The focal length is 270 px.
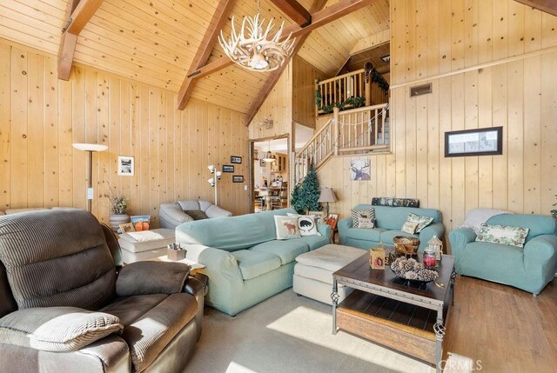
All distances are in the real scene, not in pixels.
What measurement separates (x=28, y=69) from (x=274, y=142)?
7.56m

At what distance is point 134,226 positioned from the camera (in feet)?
15.1

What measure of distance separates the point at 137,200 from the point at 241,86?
11.7 ft

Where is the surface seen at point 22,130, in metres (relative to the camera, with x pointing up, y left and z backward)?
(0.81, 3.74, -3.87)

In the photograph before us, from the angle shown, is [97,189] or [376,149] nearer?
[97,189]

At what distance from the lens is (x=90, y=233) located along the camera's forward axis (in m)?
1.90

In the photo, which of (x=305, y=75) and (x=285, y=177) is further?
(x=285, y=177)

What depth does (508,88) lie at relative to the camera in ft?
13.4

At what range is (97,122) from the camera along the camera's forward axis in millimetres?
4621

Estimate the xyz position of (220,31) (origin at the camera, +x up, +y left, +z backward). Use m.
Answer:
(2.78, 1.04, -4.77)

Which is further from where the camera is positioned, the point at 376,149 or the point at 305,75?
the point at 305,75

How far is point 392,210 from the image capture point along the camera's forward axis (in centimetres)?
474

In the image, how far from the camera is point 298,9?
3.65m

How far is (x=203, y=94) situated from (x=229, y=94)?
68cm

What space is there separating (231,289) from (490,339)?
2.14 meters

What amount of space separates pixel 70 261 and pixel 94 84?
4.09 meters

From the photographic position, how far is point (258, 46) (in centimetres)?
283

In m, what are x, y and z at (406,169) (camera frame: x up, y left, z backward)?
(0.33, -2.43, -5.02)

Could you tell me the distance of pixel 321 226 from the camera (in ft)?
12.7

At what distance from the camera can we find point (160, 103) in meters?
5.50

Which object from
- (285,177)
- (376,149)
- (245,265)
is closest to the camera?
(245,265)

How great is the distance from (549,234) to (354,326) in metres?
3.02

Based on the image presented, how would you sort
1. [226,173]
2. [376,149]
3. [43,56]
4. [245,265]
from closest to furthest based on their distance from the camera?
1. [245,265]
2. [43,56]
3. [376,149]
4. [226,173]
